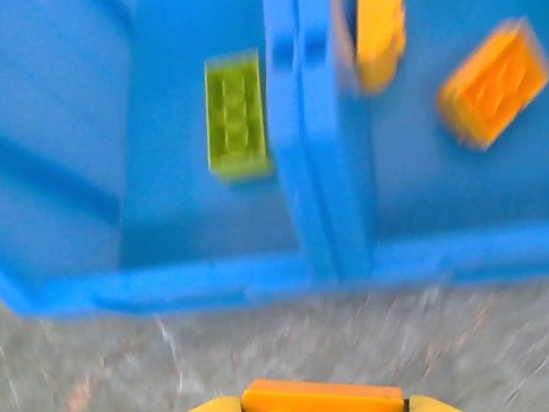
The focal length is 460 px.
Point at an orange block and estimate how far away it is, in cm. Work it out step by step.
Pixel: (484, 95)
Opposite edges: (470, 58), (522, 109)
Size in pixels = √((522 - 470)² + (109 - 58)²) = 73 px
True size ≈ 3.6 cm
Distance = focal length × true size / size in pixels = 460 × 3.6 / 73 = 22.7 cm
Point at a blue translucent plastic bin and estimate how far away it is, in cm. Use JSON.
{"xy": [86, 207], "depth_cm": 25.0}
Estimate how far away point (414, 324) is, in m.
0.23
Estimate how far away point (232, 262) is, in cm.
19.6
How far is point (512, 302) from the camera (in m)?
0.22
